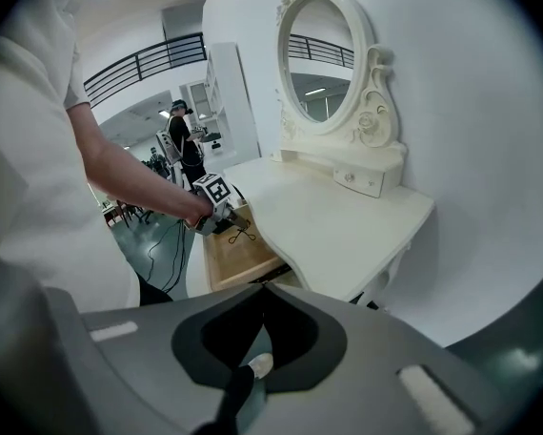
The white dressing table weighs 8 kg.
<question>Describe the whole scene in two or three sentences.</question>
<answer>A person in a white top reaches toward a white dressing table with an ornate oval mirror, with a device bearing black-and-white square markers at their hand. Another person in dark clothes and headgear stands in the background of a large room with a railed upper level. Part of a grey gripper device fills the bottom of the view.</answer>
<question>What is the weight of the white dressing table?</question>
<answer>8 kg</answer>
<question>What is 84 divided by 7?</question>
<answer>It is 12</answer>
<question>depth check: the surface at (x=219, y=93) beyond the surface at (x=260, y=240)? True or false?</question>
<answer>true</answer>
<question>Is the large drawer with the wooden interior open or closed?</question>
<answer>The large drawer is open.</answer>
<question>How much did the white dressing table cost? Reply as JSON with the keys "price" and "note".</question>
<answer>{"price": null, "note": "The price can't be told from the photo."}</answer>
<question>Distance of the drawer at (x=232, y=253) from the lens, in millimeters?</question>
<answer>472 millimetres</answer>
